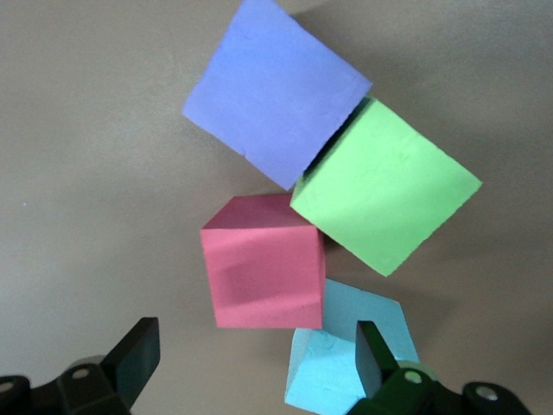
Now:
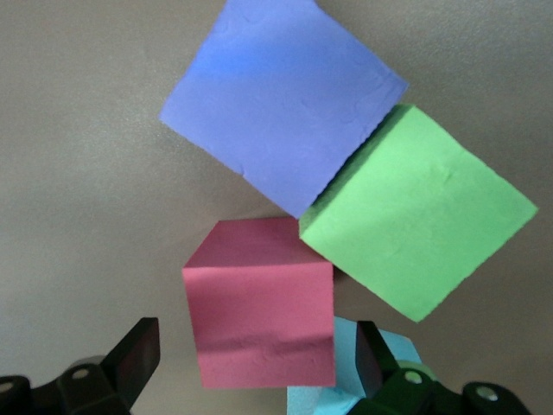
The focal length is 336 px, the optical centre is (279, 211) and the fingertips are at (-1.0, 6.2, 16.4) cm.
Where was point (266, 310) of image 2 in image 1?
[266, 264]
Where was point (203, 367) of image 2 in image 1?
[217, 310]
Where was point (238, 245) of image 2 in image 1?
[245, 214]
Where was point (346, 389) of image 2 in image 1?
[332, 332]
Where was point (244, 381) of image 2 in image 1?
[250, 322]
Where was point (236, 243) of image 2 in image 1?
[244, 212]
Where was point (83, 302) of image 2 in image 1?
[125, 263]
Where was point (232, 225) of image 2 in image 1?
[243, 199]
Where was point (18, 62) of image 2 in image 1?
[76, 68]
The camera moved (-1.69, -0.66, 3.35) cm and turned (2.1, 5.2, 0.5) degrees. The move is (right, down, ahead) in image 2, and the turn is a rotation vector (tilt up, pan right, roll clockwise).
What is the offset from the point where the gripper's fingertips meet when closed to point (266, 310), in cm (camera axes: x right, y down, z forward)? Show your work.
Match in image 1: (266, 264)
Lens distortion: small
Without the rotation = (266, 264) rotated by (-2.1, -5.2, -0.5) degrees = (236, 277)
Disparity in y = 277 - 310 = -33 px
Pixels from centre = 277 - 211 = 66 px
Depth = (focal length · move down - pixels from centre · move ahead) / disparity = (336 · (-0.66) - 66 · 3.35) / (-33) = (-221.76 - 221.1) / (-33) = -442.86 / (-33) = 13.4 cm
Right of the camera = (x - centre x) · depth / focal length = (266 - 279) · 13.4 / 336 = -0.5 cm
Down from the camera = (y - centre y) · depth / focal length = (310 - 211) · 13.4 / 336 = 3.9 cm
Offset = (right, down, depth) - fingertips = (-0.5, 3.9, 13.4) - (-1.0, 6.2, 16.4) = (0.5, -2.3, -3.0) cm
Between the fingers? no
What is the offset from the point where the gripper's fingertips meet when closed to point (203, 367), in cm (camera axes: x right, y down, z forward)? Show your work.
Match in image 1: (217, 310)
Lens distortion: small
Without the rotation = (217, 310) rotated by (-2.1, -5.2, -0.5) degrees = (185, 327)
Disparity in y = 327 - 367 = -40 px
Pixels from centre = 327 - 211 = 116 px
Depth = (focal length · move down - pixels from centre · move ahead) / disparity = (336 · (-0.66) - 116 · 3.35) / (-40) = (-221.76 - 388.6) / (-40) = -610.36 / (-40) = 15.3 cm
Right of the camera = (x - centre x) · depth / focal length = (203 - 279) · 15.3 / 336 = -3.5 cm
Down from the camera = (y - centre y) · depth / focal length = (367 - 211) · 15.3 / 336 = 7.1 cm
Offset = (right, down, depth) - fingertips = (-3.5, 7.1, 15.3) - (-1.0, 6.2, 16.4) = (-2.5, 0.9, -1.1) cm
Between the fingers? maybe
